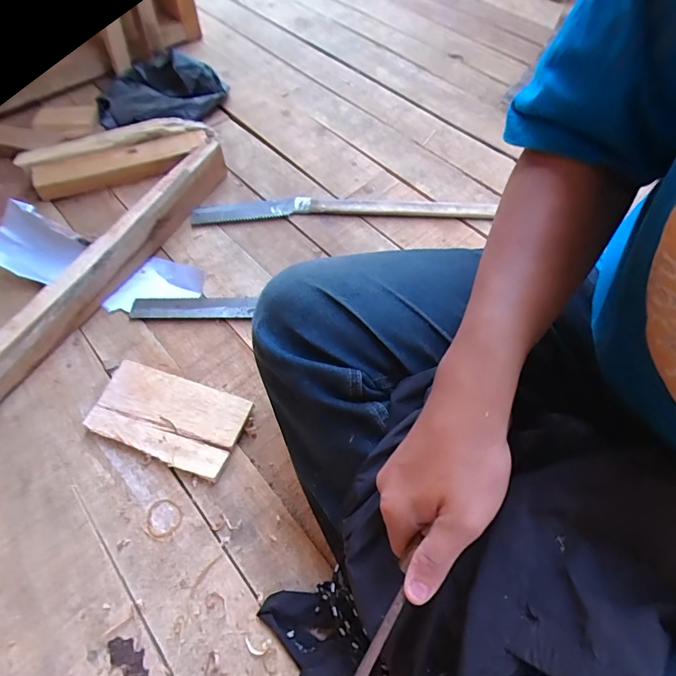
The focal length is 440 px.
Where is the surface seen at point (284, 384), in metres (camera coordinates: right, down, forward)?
(-0.044, 0.039, 0.368)

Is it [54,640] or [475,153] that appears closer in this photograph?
[54,640]

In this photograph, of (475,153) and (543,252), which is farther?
(475,153)

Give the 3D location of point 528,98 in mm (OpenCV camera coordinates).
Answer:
(122, -154, 283)

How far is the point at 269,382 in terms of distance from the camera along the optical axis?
38.7cm

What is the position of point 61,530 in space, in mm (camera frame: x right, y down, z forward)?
(-290, 202, 464)

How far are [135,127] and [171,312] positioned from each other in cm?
39.4

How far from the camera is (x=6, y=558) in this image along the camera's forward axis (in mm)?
453

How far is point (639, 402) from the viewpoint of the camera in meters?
0.296

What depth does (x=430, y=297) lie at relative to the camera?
1.216 feet

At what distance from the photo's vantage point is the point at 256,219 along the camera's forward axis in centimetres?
72.3

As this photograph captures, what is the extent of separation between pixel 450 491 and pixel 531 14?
4.188ft

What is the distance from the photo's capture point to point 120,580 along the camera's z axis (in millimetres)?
438

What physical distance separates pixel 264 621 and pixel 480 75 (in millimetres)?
1052

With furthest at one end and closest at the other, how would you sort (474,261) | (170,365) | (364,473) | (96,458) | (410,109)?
(410,109) → (170,365) → (96,458) → (474,261) → (364,473)

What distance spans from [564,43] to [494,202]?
1.539 feet

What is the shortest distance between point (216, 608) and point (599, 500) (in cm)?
34.9

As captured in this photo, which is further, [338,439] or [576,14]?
[338,439]

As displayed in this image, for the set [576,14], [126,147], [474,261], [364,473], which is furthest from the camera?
[126,147]

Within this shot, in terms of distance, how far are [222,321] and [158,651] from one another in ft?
1.219

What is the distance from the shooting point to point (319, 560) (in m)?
0.444

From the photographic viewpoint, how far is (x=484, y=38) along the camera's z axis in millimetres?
1045

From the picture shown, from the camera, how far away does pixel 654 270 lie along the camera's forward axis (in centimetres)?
23.7
